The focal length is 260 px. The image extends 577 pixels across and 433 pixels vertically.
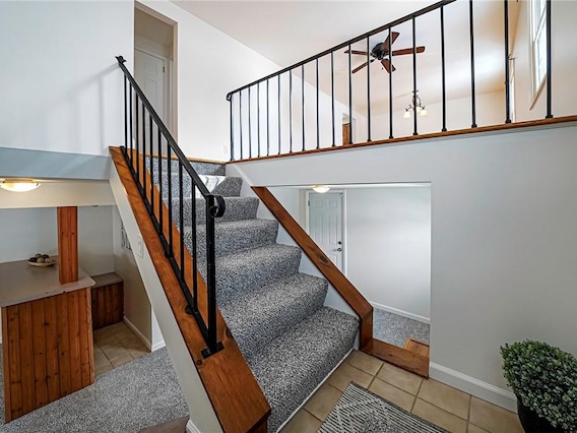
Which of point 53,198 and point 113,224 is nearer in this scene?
point 53,198

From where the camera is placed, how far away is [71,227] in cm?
248

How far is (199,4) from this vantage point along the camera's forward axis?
2.99 m

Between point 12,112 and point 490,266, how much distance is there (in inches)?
115

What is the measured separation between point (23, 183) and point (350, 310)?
2.78 metres

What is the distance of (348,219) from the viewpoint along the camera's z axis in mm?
4692

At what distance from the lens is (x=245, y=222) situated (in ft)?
7.52

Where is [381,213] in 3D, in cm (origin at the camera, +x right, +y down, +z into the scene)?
(156, -4, 437)

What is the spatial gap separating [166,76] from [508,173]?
445 centimetres

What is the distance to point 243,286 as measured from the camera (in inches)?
67.0

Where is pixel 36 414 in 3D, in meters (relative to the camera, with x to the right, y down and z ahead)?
(-2.14, 1.68, 2.10)

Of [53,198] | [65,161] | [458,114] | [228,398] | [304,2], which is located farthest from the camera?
[458,114]

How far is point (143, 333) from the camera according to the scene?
3247 mm

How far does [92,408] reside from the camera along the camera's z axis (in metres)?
2.18

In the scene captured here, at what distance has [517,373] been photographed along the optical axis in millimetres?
1105

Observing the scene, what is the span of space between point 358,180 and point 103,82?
2.09m

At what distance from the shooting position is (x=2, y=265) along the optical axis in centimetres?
319

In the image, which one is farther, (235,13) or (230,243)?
(235,13)

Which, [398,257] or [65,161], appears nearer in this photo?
[65,161]

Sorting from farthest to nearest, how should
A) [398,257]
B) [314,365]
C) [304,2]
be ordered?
[398,257], [304,2], [314,365]

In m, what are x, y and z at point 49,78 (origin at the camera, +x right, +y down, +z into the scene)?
(-1.62, -0.93, 1.67)

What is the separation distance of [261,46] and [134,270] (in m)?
3.81

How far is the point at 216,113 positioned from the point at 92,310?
3308 mm
